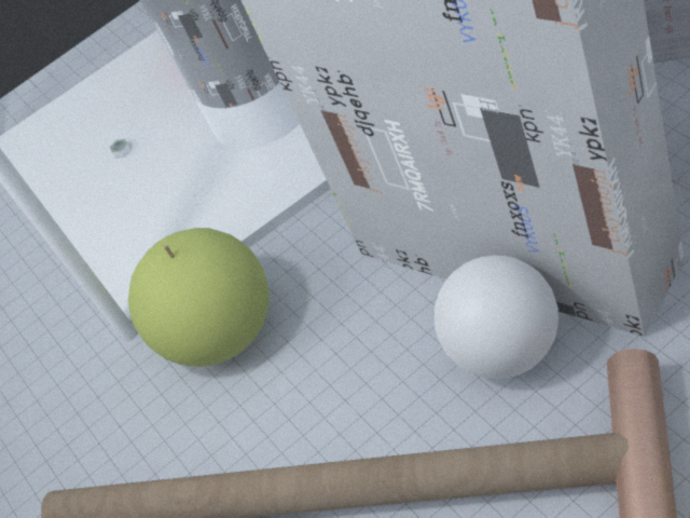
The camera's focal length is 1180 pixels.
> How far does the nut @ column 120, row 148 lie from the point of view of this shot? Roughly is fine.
874 millimetres.
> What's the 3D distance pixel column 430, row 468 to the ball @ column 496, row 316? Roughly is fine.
84 millimetres.
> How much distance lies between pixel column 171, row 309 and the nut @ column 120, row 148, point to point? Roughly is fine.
239 millimetres.
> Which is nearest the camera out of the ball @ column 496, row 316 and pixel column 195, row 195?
The ball @ column 496, row 316.
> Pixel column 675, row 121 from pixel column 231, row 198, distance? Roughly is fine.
295 millimetres.
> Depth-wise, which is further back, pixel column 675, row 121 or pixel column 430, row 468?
Pixel column 675, row 121.
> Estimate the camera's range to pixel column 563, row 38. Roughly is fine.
492 millimetres.
